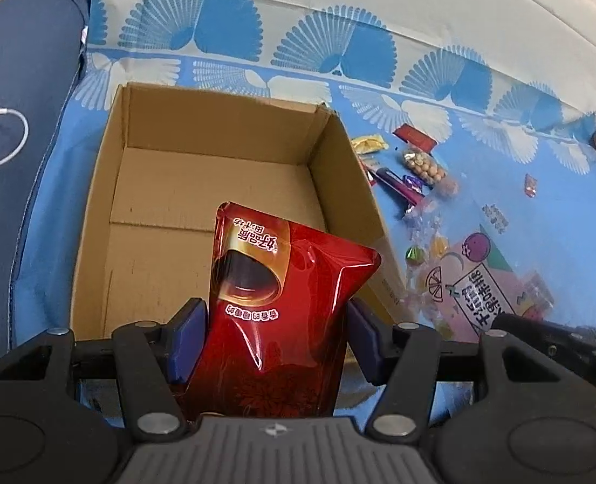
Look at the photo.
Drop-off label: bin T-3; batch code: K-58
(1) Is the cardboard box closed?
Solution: No, the top of the cardboard box is open.
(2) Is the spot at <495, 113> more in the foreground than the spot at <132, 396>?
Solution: no
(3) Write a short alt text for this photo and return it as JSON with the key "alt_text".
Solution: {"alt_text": "A gripper holds a shiny red packet in front of an open cardboard box, with assorted small packets on a blue patterned cloth."}
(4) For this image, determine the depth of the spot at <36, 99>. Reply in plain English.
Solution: Looking through the camera, the spot at <36, 99> is about 15.2in away.
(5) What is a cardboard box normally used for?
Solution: Storing or carrying things
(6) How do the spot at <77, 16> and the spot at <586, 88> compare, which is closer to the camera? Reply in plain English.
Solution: Of the spot at <77, 16> and the spot at <586, 88>, the shallower in depth is the spot at <77, 16>.
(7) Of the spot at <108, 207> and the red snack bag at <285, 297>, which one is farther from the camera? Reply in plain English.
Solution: Checking the red snack bag at <285, 297> against the spot at <108, 207>, the farther from the camera turns out to be the spot at <108, 207>.
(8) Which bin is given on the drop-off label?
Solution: The drop-off label gives bin T-3.
